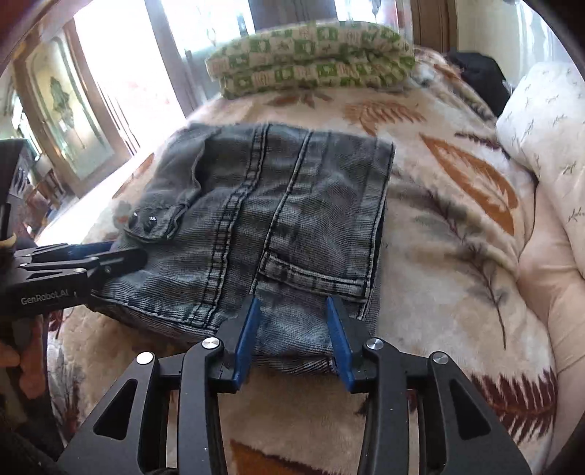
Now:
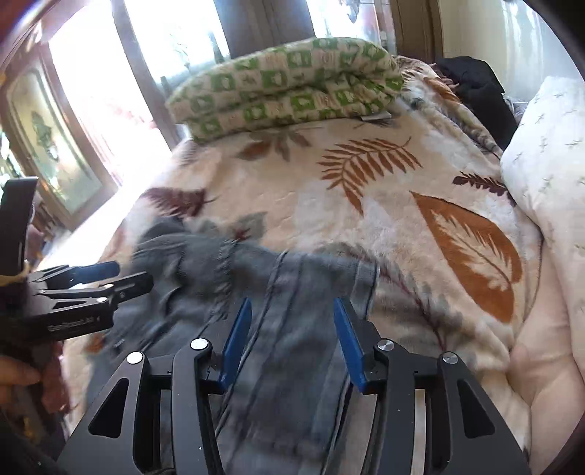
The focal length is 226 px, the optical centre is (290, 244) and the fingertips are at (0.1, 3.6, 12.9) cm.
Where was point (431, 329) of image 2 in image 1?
[442, 214]
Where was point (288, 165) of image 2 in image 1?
[314, 110]
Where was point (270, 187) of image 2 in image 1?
[299, 122]
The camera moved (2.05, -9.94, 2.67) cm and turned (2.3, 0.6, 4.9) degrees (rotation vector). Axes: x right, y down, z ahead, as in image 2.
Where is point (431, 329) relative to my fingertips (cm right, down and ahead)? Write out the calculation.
Same point in image 1: (442, 214)
Lens distortion: too large to triangulate
Depth by eye ~ 14.4 cm
Right of the camera ~ 11.3 cm
Down from the camera ~ 6.8 cm
From the fingertips = (right, down, depth) - fingertips = (11.3, 6.8, 14.4) - (0.1, 3.6, 12.9) = (11.2, 3.2, 1.5) cm
Between the fingers? no
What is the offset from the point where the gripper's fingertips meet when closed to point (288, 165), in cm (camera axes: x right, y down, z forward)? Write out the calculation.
Same point in image 1: (314, 110)
Lens distortion: too large to triangulate
Depth by eye ~ 30.9 cm
Right of the camera ~ -0.2 cm
Down from the camera ~ -11.3 cm
From the fingertips = (right, down, depth) - fingertips = (-0.2, -11.3, 30.9) - (0.1, 3.6, 12.9) = (-0.3, -14.9, 18.0) cm
Between the fingers? no
